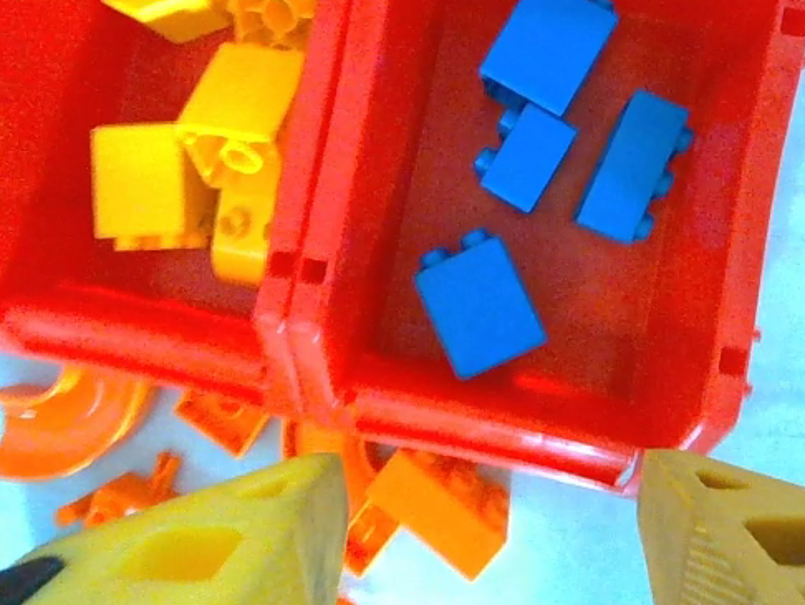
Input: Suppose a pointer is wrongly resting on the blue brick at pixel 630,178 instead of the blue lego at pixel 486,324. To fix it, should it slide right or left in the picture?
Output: Left.
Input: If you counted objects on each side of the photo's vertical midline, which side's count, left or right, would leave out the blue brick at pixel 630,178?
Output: Left.
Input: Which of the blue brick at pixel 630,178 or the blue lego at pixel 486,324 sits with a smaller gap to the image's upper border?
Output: The blue brick.
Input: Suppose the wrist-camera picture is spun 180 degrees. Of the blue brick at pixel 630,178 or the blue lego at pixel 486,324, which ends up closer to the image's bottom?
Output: The blue brick.
